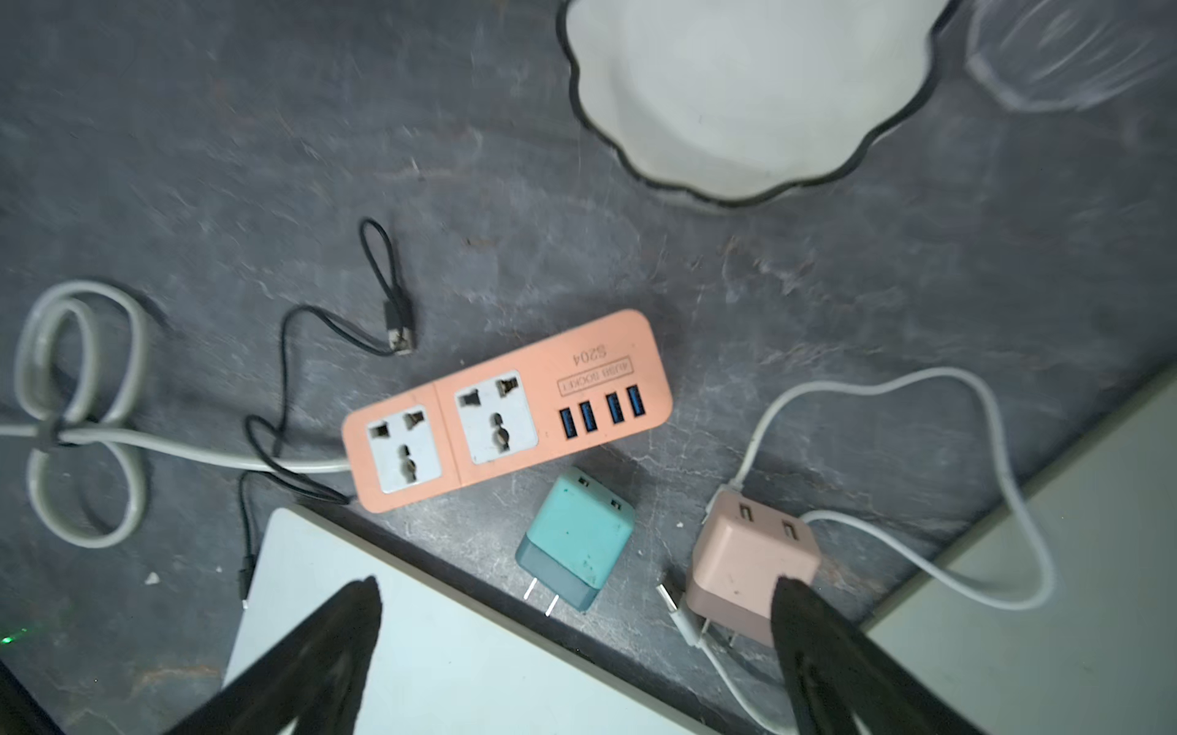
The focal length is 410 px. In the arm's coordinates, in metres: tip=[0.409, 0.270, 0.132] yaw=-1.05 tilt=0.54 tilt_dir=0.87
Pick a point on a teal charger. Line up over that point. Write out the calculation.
Teal charger: at (577, 535)
Where the gripper would land: (626, 484)
Error right in the picture ≈ -0.020 m
Error up in the picture ≈ -0.016 m
Picture right, in the arm's axes = (cos(yaw), sin(yaw)) = (cos(-1.05), sin(-1.05)) = (0.498, -0.867)
Picture up, in the arm's axes = (-sin(yaw), cos(yaw)) = (0.867, 0.498)
Move = error right × picture right + error up × picture up = -0.020 × (0.498, -0.867) + (-0.016) × (0.867, 0.498) = (-0.024, 0.009) m
Goal = tip + move = (0.409, 0.270) + (-0.024, 0.009) = (0.385, 0.279) m
Length of the move = √((-0.024)² + 0.009²) = 0.026 m
Lined up before the move (within 0.02 m)? 0.026 ≥ 0.02, so no
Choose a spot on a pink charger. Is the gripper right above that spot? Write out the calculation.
Pink charger: at (745, 559)
Where the gripper would land: (626, 484)
Error right in the picture ≈ 0.051 m
Error up in the picture ≈ -0.019 m
Picture right, in the arm's axes = (cos(yaw), sin(yaw)) = (cos(-1.05), sin(-1.05)) = (0.498, -0.867)
Picture up, in the arm's axes = (-sin(yaw), cos(yaw)) = (0.867, 0.498)
Move = error right × picture right + error up × picture up = 0.051 × (0.498, -0.867) + (-0.019) × (0.867, 0.498) = (0.009, -0.054) m
Goal = tip + move = (0.409, 0.270) + (0.009, -0.054) = (0.418, 0.216) m
Length of the move = √(0.009² + (-0.054)²) = 0.055 m
Lined up (within 0.02 m)? 0.055 ≥ 0.02, so no
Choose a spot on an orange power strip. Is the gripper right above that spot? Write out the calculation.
Orange power strip: at (509, 411)
Where the gripper would land: (626, 484)
Error right in the picture ≈ -0.050 m
Error up in the picture ≈ 0.036 m
Picture right, in the arm's axes = (cos(yaw), sin(yaw)) = (cos(-1.05), sin(-1.05)) = (0.498, -0.867)
Picture up, in the arm's axes = (-sin(yaw), cos(yaw)) = (0.867, 0.498)
Move = error right × picture right + error up × picture up = -0.050 × (0.498, -0.867) + 0.036 × (0.867, 0.498) = (0.006, 0.061) m
Goal = tip + move = (0.409, 0.270) + (0.006, 0.061) = (0.415, 0.331) m
Length of the move = √(0.006² + 0.061²) = 0.061 m
Lined up (within 0.02 m)? 0.061 ≥ 0.02, so no
